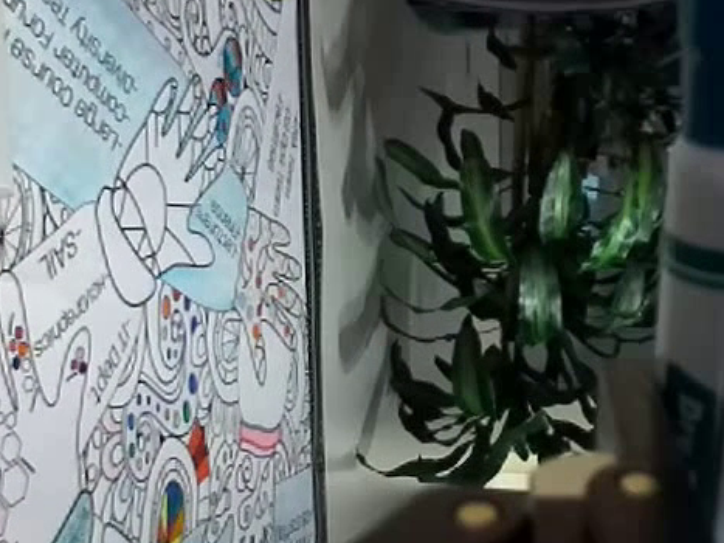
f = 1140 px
**Question:** Which is at a greater distance from the camera, the spot at pixel (99, 230) or the spot at pixel (515, 466)?
A: the spot at pixel (515, 466)
B: the spot at pixel (99, 230)
**Answer:** A

**Question:** Is the spot at pixel (19, 81) in front of the spot at pixel (431, 168), as seen from the camera?
A: Yes
B: No
**Answer:** A

**Question:** At what distance from the camera does the spot at pixel (405, 309) appear?
A: 1.41 m
B: 0.72 m
C: 5.46 m
D: 2.78 m
**Answer:** D

